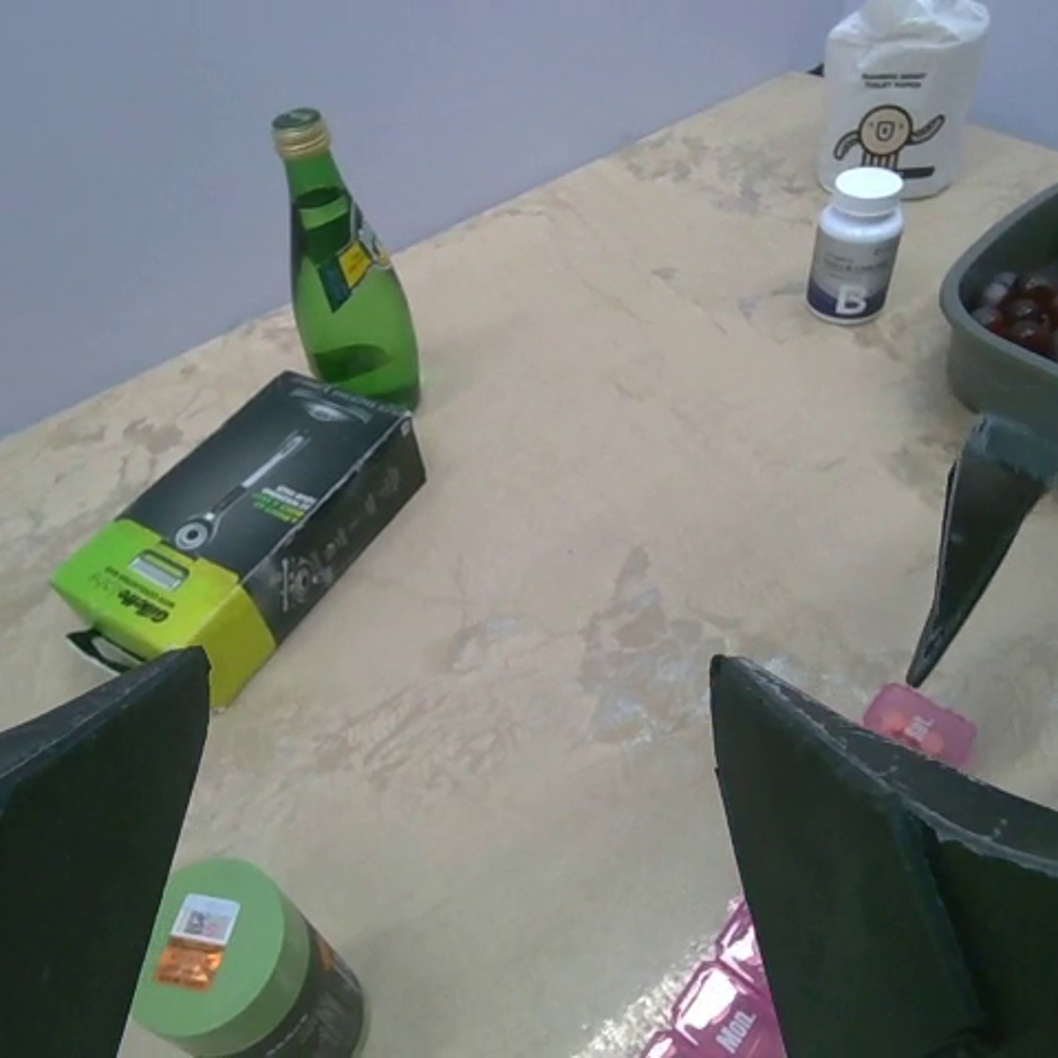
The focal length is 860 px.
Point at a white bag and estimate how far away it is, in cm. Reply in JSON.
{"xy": [902, 56], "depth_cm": 58.4}
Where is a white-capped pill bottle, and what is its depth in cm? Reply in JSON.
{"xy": [858, 225], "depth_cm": 51.6}
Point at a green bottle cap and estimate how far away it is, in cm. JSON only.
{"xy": [228, 957], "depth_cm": 24.0}
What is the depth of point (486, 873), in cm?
35.4
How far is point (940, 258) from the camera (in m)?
0.601
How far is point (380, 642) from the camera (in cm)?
43.9
